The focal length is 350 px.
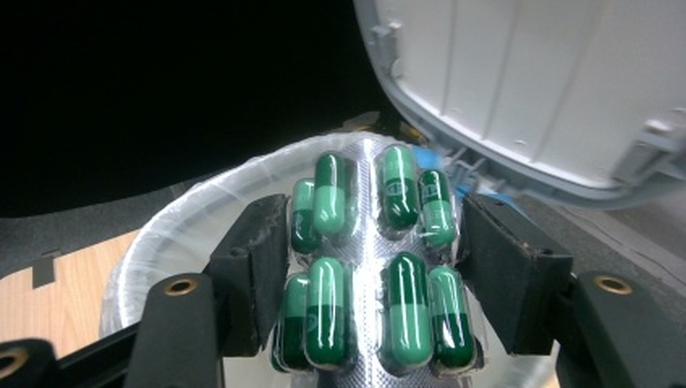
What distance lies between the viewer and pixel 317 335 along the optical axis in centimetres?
7.1

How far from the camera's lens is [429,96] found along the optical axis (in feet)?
0.773

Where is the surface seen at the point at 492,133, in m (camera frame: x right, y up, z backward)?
(0.091, 0.037, -0.213)

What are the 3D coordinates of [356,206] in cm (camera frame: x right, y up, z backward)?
(0.4, -0.3, -9.3)

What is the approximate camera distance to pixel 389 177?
0.308ft

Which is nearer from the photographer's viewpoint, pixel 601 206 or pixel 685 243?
pixel 601 206

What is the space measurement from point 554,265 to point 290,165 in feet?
0.643

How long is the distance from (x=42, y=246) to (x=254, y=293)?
149.5cm

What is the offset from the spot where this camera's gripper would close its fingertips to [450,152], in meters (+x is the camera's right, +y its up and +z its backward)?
(0.066, 0.035, -0.130)

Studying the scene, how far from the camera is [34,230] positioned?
122.1 cm

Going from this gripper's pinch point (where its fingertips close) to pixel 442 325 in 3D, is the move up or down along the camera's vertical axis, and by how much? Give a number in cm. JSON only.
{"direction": "down", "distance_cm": 2.1}

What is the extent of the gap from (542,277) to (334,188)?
0.168 feet

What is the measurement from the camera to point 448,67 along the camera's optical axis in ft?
0.687

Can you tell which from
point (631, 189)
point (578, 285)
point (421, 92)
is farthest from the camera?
point (421, 92)

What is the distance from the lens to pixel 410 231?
3.51 inches

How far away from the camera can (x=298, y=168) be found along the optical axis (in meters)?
0.250

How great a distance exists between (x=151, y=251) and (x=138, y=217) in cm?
131.5

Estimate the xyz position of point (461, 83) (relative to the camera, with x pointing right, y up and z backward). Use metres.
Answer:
(0.071, 0.066, -0.209)

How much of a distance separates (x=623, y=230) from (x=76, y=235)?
2.099m

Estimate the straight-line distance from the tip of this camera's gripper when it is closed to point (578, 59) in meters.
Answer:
0.122

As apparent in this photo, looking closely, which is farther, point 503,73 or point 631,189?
point 503,73

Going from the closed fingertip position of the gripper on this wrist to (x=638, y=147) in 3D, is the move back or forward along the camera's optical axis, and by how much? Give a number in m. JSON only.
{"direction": "forward", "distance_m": 0.033}

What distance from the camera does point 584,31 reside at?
0.145 metres

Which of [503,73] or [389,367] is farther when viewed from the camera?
[503,73]

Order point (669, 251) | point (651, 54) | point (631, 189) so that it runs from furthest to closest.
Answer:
point (669, 251) > point (631, 189) > point (651, 54)

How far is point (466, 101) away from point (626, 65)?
83mm

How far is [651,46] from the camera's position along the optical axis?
0.132m
